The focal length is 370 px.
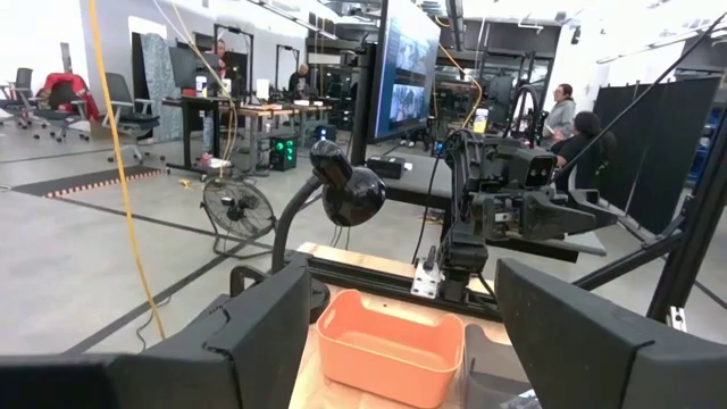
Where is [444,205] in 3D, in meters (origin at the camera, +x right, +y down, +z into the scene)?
(0.232, -0.010, 1.096)

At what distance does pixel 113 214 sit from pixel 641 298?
438.8 cm

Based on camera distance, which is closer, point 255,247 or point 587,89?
point 255,247

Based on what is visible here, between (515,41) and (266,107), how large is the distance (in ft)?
12.95

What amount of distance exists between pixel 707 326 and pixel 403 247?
2.22 metres

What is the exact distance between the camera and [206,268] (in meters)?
2.50

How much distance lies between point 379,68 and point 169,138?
5304mm

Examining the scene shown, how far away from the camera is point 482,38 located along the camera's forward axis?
5.67 meters

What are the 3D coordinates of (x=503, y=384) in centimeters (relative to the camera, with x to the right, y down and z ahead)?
(20.7, 26.5, 55.0)

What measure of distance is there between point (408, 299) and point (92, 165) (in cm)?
512.7

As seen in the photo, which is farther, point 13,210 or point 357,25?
point 357,25

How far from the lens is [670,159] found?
11.691 ft

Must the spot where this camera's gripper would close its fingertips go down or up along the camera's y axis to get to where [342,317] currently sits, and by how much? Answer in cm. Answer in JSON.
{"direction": "down", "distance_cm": 16.0}

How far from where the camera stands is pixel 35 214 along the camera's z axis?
118.26 inches

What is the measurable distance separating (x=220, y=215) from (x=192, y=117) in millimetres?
2613

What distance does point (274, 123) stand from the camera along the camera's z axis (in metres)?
5.41

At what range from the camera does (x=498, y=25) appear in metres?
5.68

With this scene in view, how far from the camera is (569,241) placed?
1010 millimetres

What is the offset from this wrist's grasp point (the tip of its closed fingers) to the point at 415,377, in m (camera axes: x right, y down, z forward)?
(0.052, 0.197, 0.359)

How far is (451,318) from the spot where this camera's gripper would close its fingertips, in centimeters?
50.5

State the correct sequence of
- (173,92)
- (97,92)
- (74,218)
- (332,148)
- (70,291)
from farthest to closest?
(97,92) > (173,92) > (74,218) > (70,291) > (332,148)

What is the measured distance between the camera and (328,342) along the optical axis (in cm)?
49.1

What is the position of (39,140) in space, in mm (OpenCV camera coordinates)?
(-4702, -977, 5226)

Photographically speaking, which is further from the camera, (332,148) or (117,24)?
(117,24)

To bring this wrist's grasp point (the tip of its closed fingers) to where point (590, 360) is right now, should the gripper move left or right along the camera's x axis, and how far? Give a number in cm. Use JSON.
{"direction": "right", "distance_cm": 3.1}

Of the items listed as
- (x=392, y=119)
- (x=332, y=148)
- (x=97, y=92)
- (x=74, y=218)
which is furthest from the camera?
(x=97, y=92)

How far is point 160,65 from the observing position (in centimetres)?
505.7
